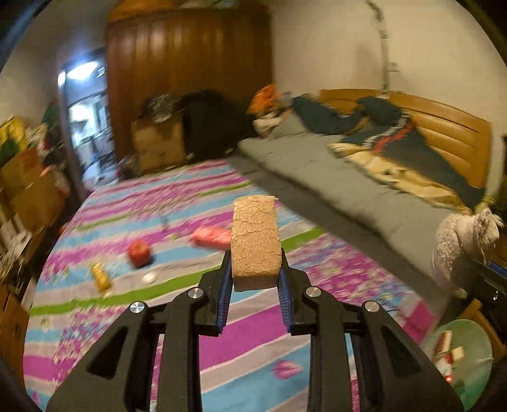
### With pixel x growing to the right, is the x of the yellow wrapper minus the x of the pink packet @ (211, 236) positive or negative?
Negative

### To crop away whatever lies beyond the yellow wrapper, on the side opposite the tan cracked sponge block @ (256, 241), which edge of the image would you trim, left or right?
Left

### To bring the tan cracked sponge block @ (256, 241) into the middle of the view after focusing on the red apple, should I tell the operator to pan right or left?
Right

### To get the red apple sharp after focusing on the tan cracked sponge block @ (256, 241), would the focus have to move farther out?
Yes

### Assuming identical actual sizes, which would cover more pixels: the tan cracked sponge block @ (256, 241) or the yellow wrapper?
The tan cracked sponge block

